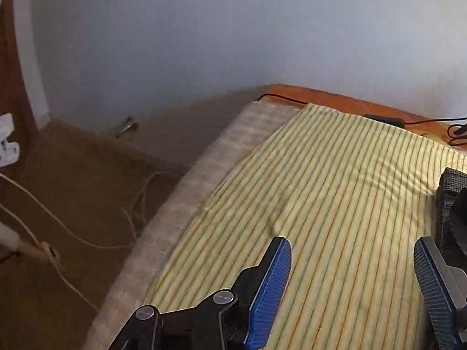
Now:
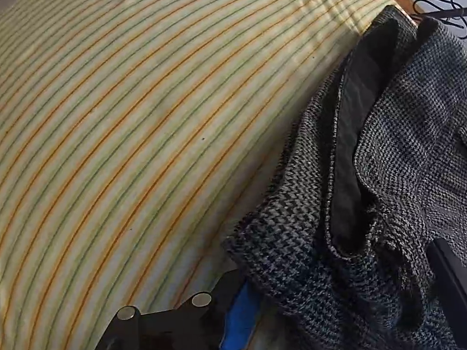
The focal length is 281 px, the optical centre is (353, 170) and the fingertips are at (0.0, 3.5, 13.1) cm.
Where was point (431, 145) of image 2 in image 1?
out of view
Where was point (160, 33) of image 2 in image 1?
[328, 263]
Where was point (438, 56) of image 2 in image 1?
out of view
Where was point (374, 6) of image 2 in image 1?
[428, 160]
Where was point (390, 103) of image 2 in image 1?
out of view
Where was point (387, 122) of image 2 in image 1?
out of view
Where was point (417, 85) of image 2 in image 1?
out of view
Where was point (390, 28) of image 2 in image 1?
[464, 194]
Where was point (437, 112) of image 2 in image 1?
out of view
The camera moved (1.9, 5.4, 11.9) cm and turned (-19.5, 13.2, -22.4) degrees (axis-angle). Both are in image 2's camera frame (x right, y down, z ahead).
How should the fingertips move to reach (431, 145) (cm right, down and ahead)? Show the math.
In image 1: out of view, so can't triangulate
Depth ≈ 16.4 cm
Right of the camera ≈ 4.7 cm
Down from the camera ≈ -1.5 cm
From the fingertips = (right, down, depth) - fingertips = (4.7, -1.5, 16.4) - (0.0, 3.5, 13.1) = (4.7, -5.0, 3.3) cm
Between the fingers? no
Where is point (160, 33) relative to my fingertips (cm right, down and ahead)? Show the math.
In image 1: (328, 263)
Lens distortion: too large to triangulate
Depth ≈ 11.6 cm
Right of the camera ≈ -10.9 cm
Down from the camera ≈ -7.7 cm
From the fingertips = (right, down, depth) - fingertips = (-10.9, -7.7, 11.6) - (0.0, 3.5, 13.1) = (-10.9, -11.2, -1.5) cm
Between the fingers? no
